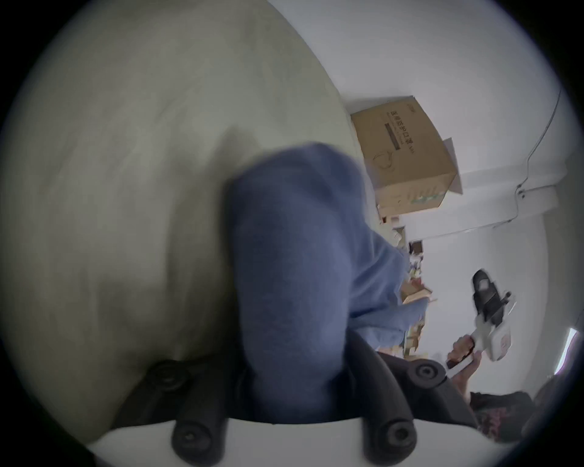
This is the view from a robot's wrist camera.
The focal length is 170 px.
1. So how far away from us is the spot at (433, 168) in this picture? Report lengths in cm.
The camera is 63.4 centimetres from the spot at (433, 168).
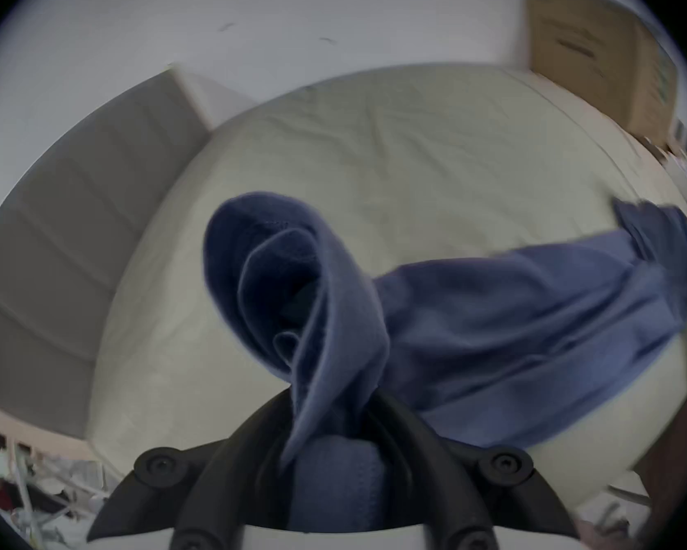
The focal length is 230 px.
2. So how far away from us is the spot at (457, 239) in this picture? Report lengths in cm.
The camera is 19.8 centimetres from the spot at (457, 239).
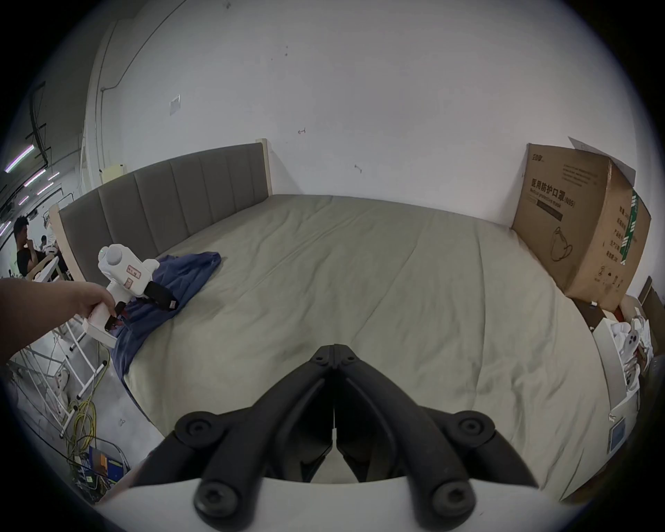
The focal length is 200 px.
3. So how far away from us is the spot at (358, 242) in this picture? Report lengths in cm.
The camera is 58.6 centimetres from the spot at (358, 242).
